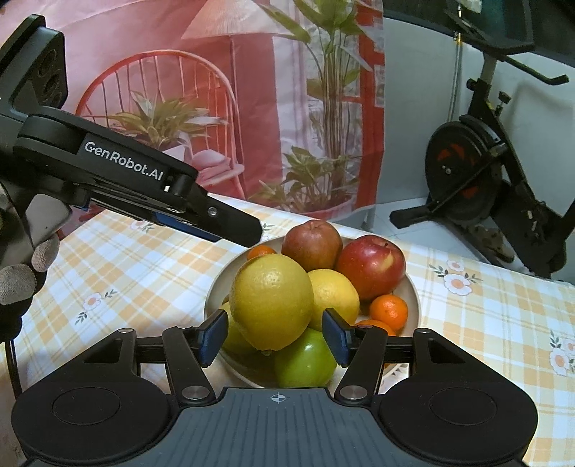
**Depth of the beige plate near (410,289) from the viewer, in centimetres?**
22.9

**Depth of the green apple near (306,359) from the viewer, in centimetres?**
17.1

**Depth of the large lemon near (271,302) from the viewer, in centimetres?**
13.4

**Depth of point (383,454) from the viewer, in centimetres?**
3.6

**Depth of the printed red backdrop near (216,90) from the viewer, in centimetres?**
54.7

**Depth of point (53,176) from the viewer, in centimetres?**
9.3

